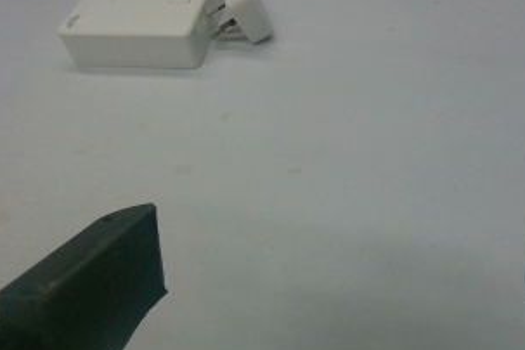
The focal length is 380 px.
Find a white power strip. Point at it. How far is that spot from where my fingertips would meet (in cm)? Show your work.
Where the fingertips would meet: at (337, 213), depth ≈ 11.2 cm
White power strip: at (136, 25), depth ≈ 23.6 cm
Forward = object depth − fingertip depth = 23.6 − 11.2 = 12.4 cm
Right of the fingertips ≈ -11.7 cm
Down from the fingertips ≈ -11.2 cm
Total distance = √(forward² + right² + down²) = √(12.4² + (-11.7)² + (-11.2)²) = 20.4 cm
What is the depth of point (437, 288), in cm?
15.7
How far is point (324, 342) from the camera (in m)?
0.15
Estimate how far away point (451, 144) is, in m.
0.20
